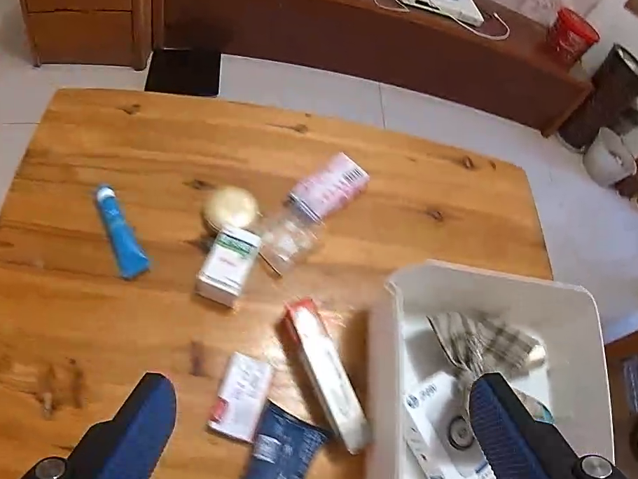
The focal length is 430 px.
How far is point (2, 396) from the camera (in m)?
0.29
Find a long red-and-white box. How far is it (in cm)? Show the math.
Position in the image: (324, 378)
Edges: (295, 302), (360, 451)
Apparent size = sqrt((360 - 295)^2 + (451 - 302)^2) = 163 px
True size ≈ 13.7 cm
Distance from the camera = focal length * true size / apparent size = 430 * 13.7 / 163 = 36.1 cm
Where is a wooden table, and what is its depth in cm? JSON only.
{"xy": [93, 329], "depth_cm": 34.1}
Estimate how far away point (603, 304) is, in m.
1.44
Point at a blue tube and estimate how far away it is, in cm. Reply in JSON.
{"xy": [121, 234], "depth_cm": 36.9}
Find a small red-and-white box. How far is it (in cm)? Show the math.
Position in the image: (244, 395)
Edges: (218, 391), (264, 407)
Apparent size = sqrt((264 - 218)^2 + (407 - 391)^2) = 49 px
True size ≈ 4.0 cm
Distance from the camera = focal length * true size / apparent size = 430 * 4.0 / 49 = 35.1 cm
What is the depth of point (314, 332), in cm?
36.0
